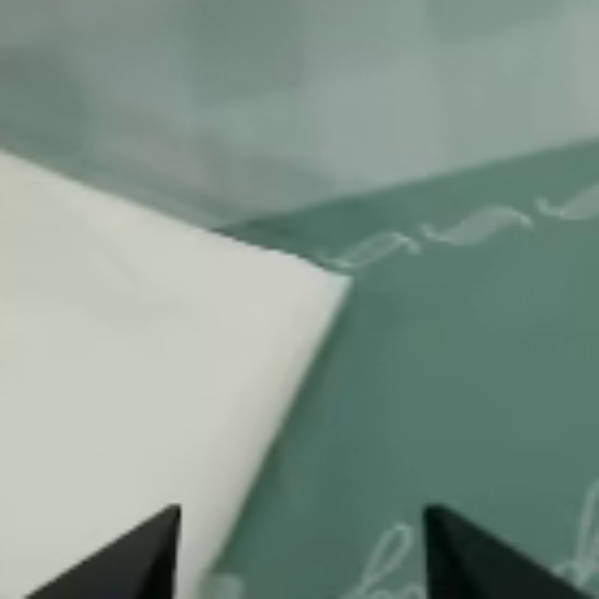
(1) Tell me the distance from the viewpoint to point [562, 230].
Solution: ~0.318 m
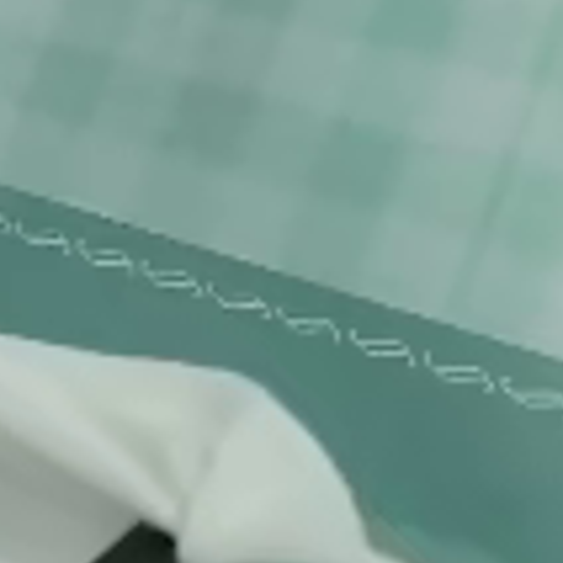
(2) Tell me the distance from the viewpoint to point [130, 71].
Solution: ~0.589 m
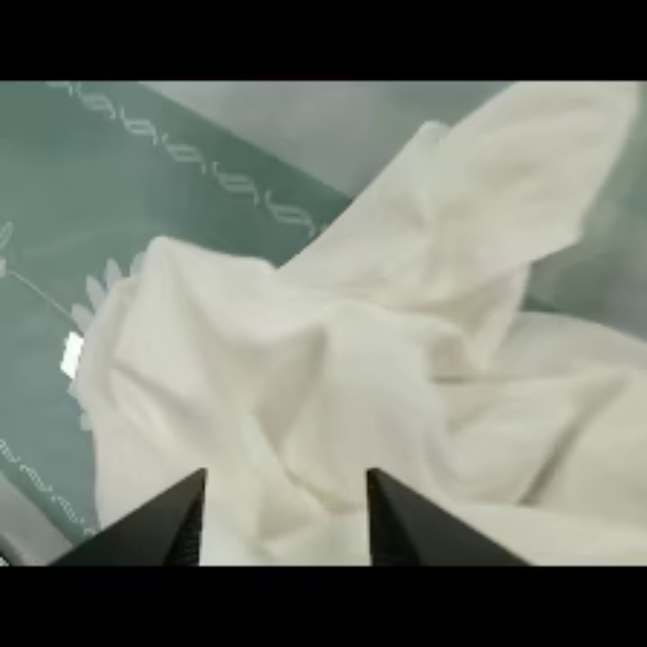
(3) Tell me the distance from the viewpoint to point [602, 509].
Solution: ~0.250 m
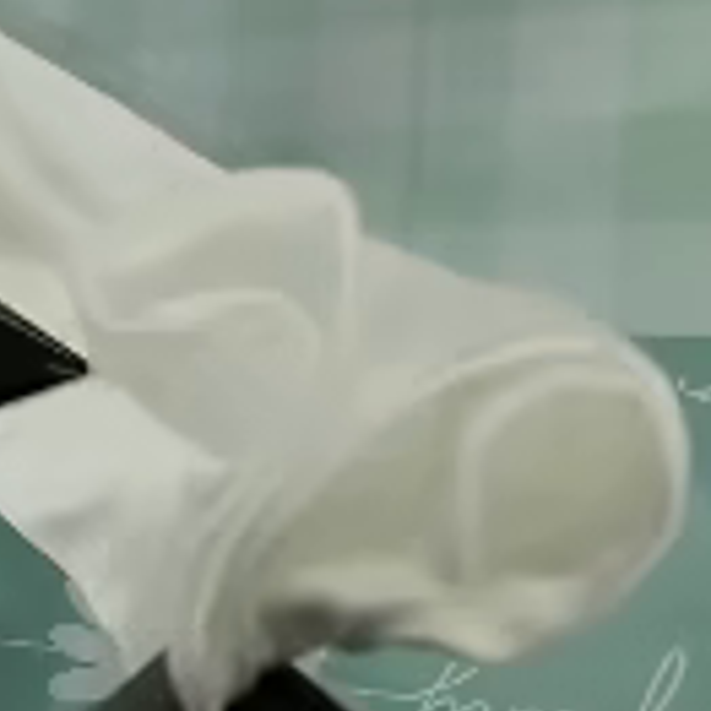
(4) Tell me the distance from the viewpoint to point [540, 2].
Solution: ~0.470 m
